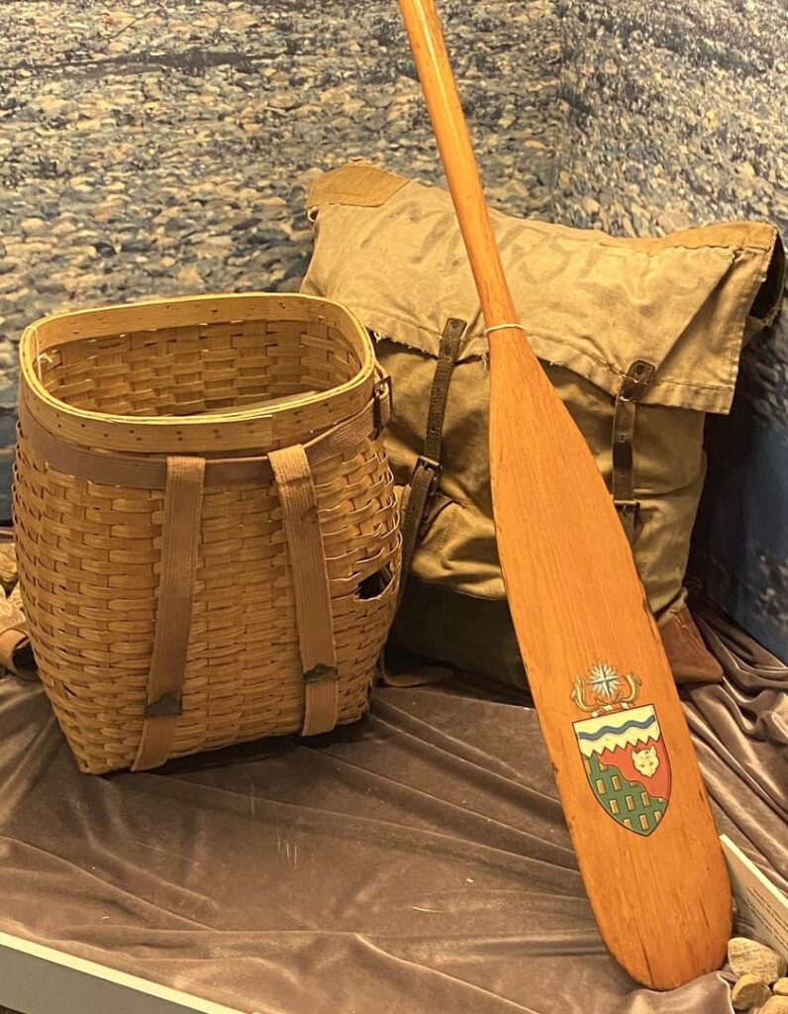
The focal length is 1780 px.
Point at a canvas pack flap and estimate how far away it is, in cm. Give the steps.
Location: (549, 285)
Endpoints: (319, 241), (764, 326)
Size in pixels = sqrt((764 - 319)**2 + (326 - 241)**2) = 453 px
Physical size ~ 47.8 cm
Depth = focal length * physical size / size in pixels = 1780 * 47.8 / 453 = 187.8 cm
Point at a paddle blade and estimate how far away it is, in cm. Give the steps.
Location: (602, 689)
Endpoints: (500, 335), (682, 978)
Size in pixels = sqrt((682 - 500)**2 + (978 - 335)**2) = 668 px
Physical size ~ 63.7 cm
Depth = focal length * physical size / size in pixels = 1780 * 63.7 / 668 = 169.7 cm
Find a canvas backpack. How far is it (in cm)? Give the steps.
Location: (594, 356)
Endpoints: (432, 186), (688, 681)
Size in pixels = sqrt((688 - 432)**2 + (681 - 186)**2) = 557 px
Physical size ~ 59.5 cm
Depth = focal length * physical size / size in pixels = 1780 * 59.5 / 557 = 190.1 cm
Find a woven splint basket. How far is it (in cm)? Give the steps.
Location: (201, 521)
Endpoints: (189, 753), (213, 298)
Size in pixels = sqrt((213 - 189)**2 + (753 - 298)**2) = 456 px
Physical size ~ 44.5 cm
Depth = focal length * physical size / size in pixels = 1780 * 44.5 / 456 = 173.7 cm
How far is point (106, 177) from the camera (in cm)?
208.3
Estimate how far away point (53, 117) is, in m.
2.031
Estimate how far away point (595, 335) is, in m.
1.841
